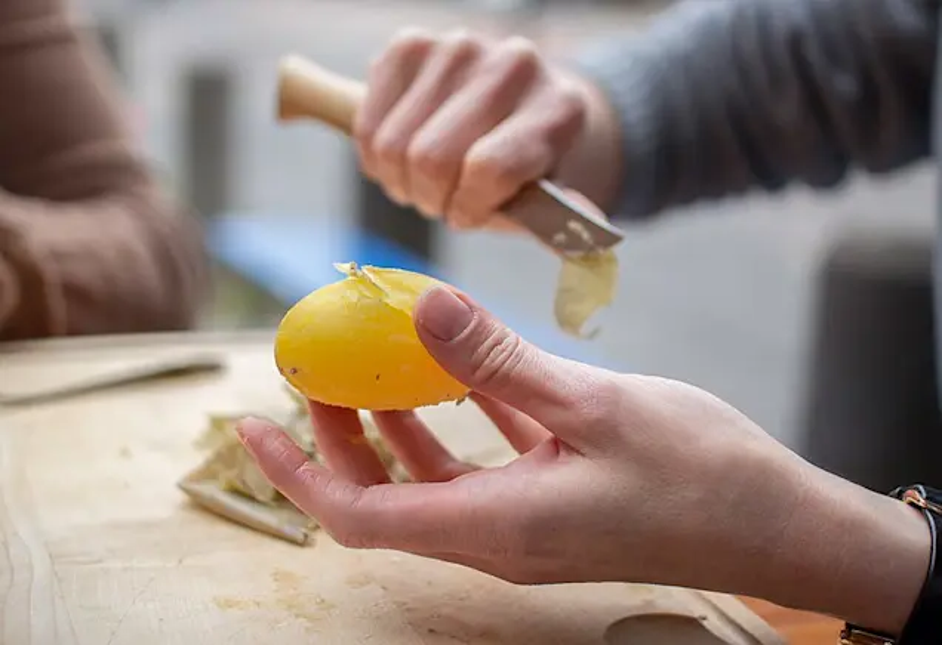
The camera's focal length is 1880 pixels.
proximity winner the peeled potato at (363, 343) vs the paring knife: the peeled potato
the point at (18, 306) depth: 0.82m
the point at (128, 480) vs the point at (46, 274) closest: the point at (128, 480)
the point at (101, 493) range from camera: 0.64m
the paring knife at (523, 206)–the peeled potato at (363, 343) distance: 0.17m
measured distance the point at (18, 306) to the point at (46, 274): 0.02m
